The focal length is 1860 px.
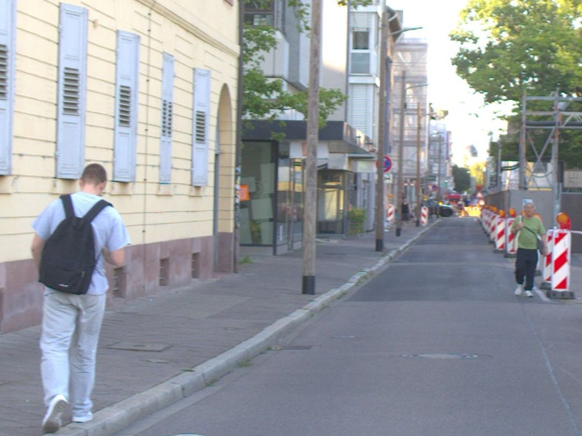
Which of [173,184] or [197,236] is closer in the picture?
[173,184]

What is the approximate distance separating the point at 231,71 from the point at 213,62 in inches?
82.5

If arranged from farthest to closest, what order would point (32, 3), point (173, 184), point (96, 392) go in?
point (173, 184), point (32, 3), point (96, 392)

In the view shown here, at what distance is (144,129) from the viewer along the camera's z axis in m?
25.5

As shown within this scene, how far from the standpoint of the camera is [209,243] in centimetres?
3254

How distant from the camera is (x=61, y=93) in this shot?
21.2m

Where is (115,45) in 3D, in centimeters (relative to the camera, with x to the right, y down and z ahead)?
(-227, -222, 2408)

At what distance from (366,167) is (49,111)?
56783 millimetres

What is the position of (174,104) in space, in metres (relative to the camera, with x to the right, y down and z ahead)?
(-1.80, -1.75, 28.71)

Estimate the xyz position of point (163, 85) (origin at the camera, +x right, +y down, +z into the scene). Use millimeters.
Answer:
(-1899, -1964, 27663)

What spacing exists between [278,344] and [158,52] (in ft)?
26.1

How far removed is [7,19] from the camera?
1838 centimetres

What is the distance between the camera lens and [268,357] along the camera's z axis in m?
18.7

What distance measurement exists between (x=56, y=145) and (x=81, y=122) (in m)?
0.94

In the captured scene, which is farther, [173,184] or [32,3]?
[173,184]

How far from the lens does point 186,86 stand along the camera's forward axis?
29.9m

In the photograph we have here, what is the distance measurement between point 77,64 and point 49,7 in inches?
52.8

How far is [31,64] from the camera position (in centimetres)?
1949

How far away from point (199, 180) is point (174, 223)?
266 cm

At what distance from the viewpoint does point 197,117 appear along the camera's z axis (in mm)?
30993

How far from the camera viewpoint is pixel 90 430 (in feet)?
38.7

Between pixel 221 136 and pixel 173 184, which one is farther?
pixel 221 136

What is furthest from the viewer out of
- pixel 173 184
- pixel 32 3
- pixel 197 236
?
pixel 197 236
